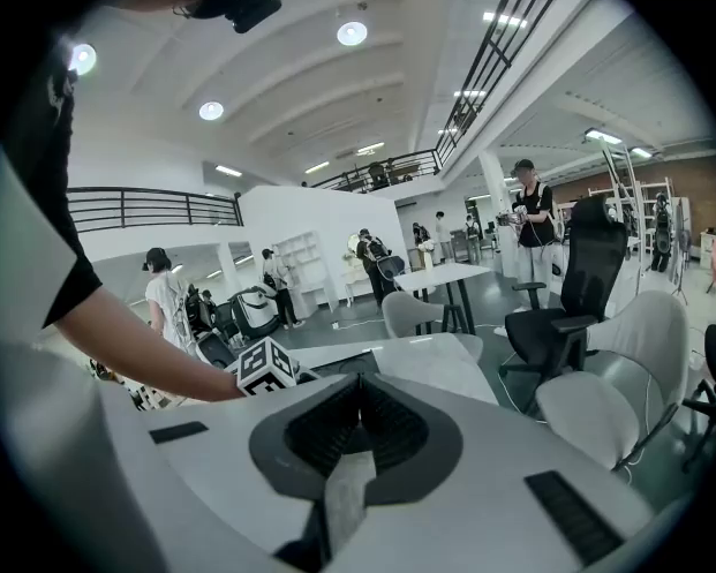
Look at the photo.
(1) closer one? the surface at column 436, row 382 / the surface at column 311, row 230
Solution: The surface at column 436, row 382.
(2) So which is further, the surface at column 377, row 155 or the surface at column 279, row 315?
Solution: The surface at column 377, row 155.
(3) The surface at column 475, row 150 — depth? Give it in centimetres. Round it. Say it as you would aloud.
Solution: Two hundred forty-four centimetres.
